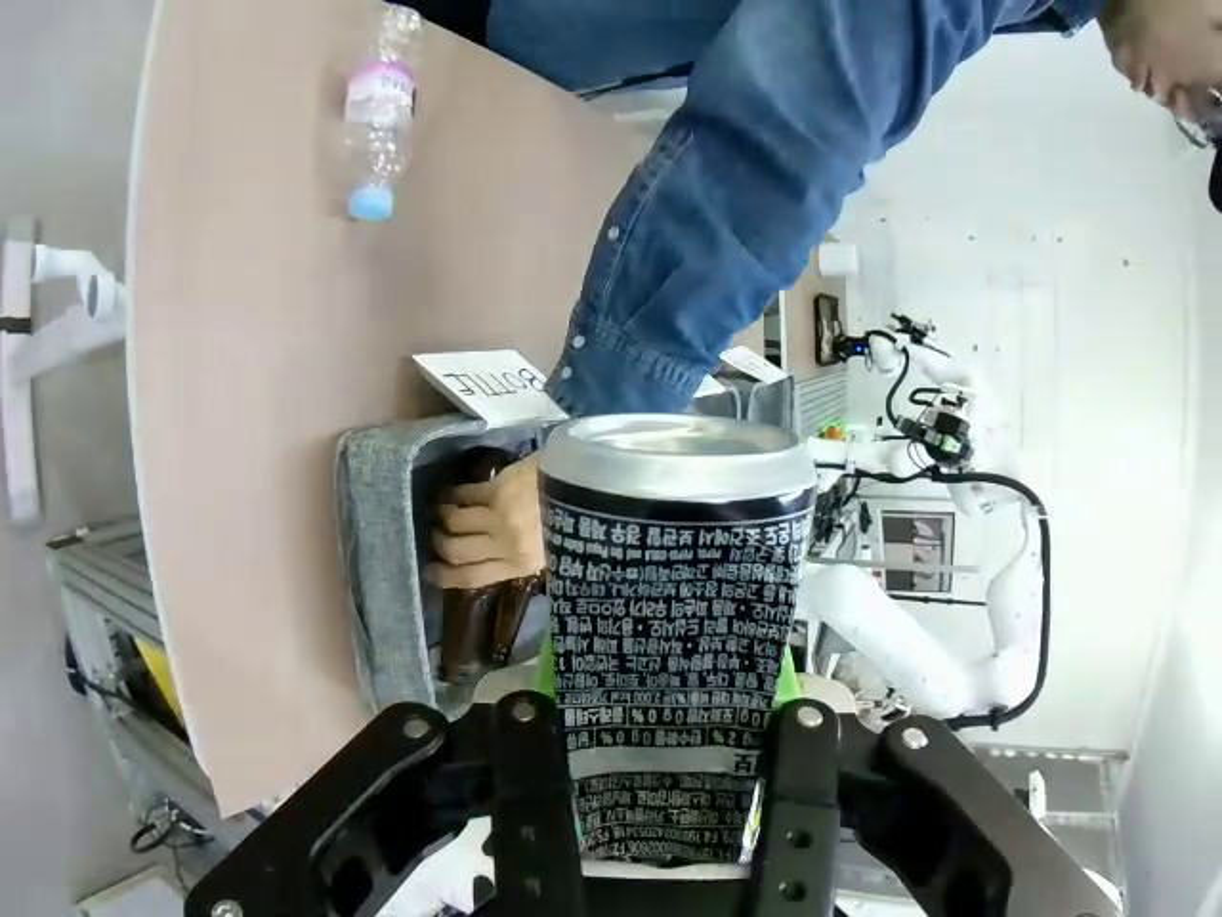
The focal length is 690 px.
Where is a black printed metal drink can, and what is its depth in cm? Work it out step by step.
Location: (674, 631)
Opposite edges: (552, 638), (787, 638)
Apparent size = 787 - 552 = 235 px
True size: about 3.9 cm
Distance from the camera = focal length * true size / apparent size = 690 * 3.9 / 235 = 11.5 cm
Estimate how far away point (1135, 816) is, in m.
2.69
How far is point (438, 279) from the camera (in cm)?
56.3
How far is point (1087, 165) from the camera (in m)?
2.77
